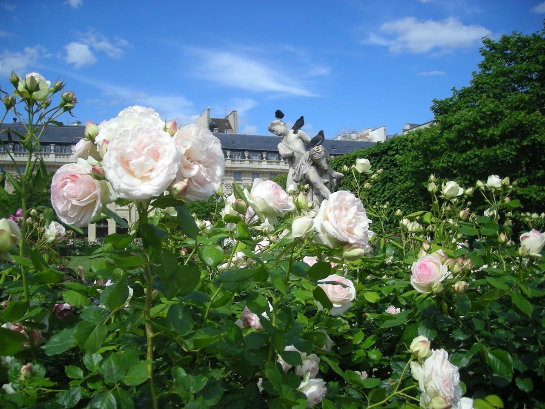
- point-to-point distance the pale pink rose at (200, 161)–the green leaf at (187, 222): 8.5 cm.
- the pale pink rose at (200, 161) camera depth: 100.5 cm.
- measured depth of the blooming rose at (141, 163): 93.8 cm.
- range to the green leaf at (187, 222): 100.6 cm.
- camera depth of the spot at (356, 349): 145.5 cm.
- the spot at (115, 165) → the blooming rose at (141, 163) length: 3.4 cm.
